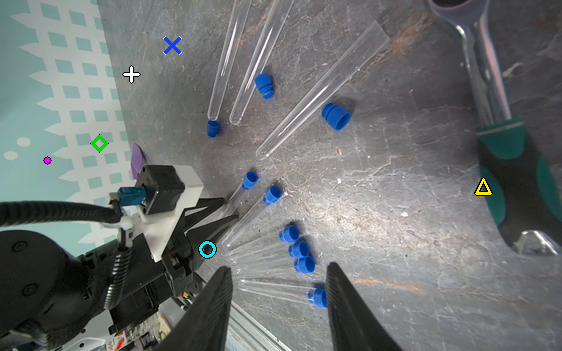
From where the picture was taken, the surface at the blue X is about 307 millimeters away.
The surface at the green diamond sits 587 millimeters from the camera.
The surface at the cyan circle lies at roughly 269 millimeters from the camera.
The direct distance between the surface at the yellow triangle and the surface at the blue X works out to 389 millimeters.
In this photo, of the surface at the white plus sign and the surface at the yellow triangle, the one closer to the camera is the surface at the yellow triangle.
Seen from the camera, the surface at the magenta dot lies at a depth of 512 millimeters.
